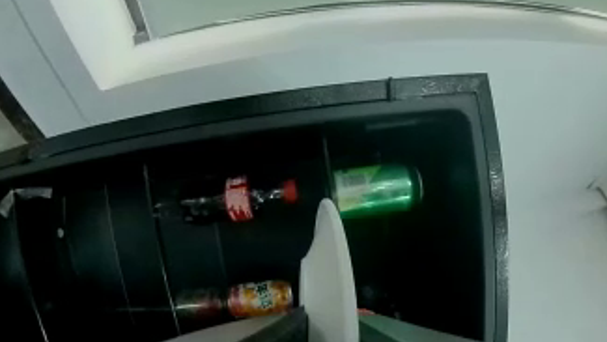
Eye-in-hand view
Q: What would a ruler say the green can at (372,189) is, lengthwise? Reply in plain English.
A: Around 10.8 centimetres long.
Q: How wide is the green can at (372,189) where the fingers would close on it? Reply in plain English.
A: Somewhere near 6.1 centimetres.
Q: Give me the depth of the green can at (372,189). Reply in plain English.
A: The camera is 32.7 centimetres from the green can at (372,189).
